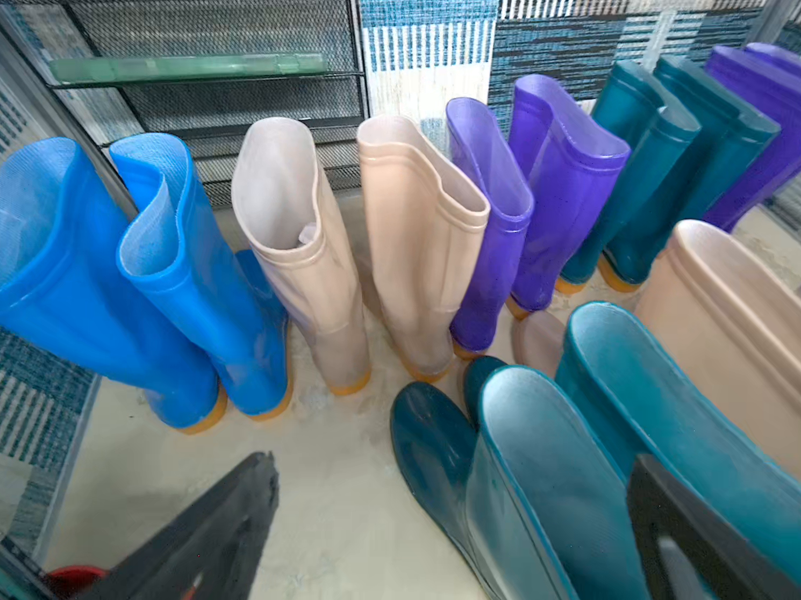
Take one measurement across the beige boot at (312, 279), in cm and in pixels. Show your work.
Real span ≈ 28.9 cm
Opposite edges: (254, 123), (354, 391)
Apparent span = √((354 - 254)² + (391 - 123)²) = 286 px
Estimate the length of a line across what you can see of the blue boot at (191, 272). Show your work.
Real span ≈ 28.5 cm
Opposite edges: (113, 144), (278, 413)
Apparent span = √((278 - 113)² + (413 - 144)²) = 316 px
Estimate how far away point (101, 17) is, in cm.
46.0
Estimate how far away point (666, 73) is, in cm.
43.7
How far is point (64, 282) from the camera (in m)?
0.23
